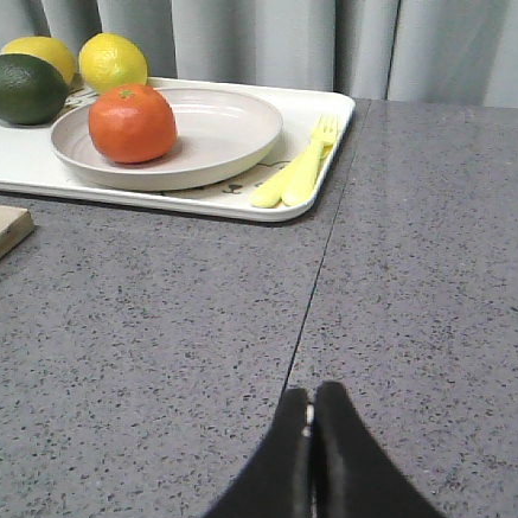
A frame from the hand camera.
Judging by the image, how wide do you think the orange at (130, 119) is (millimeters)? ~67 millimeters
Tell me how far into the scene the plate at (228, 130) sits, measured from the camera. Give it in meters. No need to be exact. ~0.57 meters
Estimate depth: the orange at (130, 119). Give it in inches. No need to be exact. ~19 inches
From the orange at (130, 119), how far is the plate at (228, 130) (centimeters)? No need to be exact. ~12 centimeters
